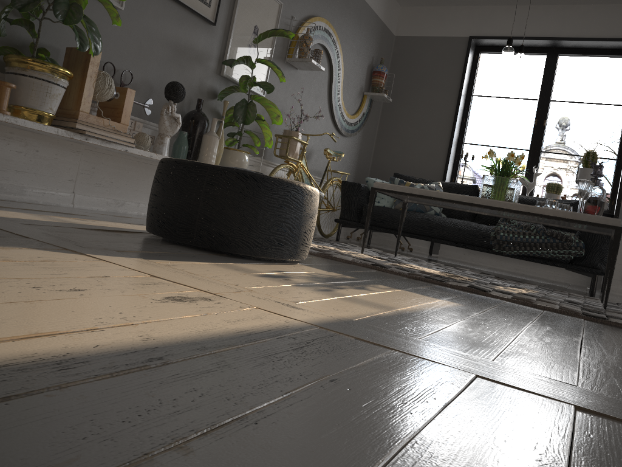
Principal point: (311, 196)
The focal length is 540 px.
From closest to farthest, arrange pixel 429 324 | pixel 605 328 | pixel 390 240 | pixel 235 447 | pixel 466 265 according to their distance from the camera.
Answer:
pixel 235 447 < pixel 429 324 < pixel 605 328 < pixel 466 265 < pixel 390 240

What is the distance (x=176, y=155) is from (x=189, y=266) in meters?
1.98

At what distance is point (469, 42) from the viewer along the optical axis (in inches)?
249

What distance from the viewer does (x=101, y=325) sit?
2.66ft

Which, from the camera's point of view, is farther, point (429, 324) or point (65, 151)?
point (65, 151)

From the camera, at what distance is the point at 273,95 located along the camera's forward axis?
4.63 meters

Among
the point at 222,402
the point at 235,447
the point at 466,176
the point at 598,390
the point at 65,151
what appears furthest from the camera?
the point at 466,176

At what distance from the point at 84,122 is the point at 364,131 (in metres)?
4.17

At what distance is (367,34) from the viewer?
240 inches

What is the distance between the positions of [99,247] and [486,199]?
2329mm

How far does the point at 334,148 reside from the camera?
581cm

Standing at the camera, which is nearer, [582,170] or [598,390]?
[598,390]

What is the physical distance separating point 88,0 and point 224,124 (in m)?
1.30

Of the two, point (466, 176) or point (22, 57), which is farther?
point (466, 176)

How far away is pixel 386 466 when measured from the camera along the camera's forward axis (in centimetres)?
52

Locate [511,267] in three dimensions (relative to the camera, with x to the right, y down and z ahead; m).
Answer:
(2.28, 0.81, 6.11)

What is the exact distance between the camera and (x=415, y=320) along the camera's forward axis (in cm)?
142

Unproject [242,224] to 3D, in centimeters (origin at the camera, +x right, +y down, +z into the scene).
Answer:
(-26, 11, 204)

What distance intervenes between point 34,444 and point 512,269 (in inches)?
245

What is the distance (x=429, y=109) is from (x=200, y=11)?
11.7 feet

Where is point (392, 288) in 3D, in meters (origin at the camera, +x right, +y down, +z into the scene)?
(0.32, 0.35, 2.07)

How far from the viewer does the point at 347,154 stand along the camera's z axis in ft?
20.1

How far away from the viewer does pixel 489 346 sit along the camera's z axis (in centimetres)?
125
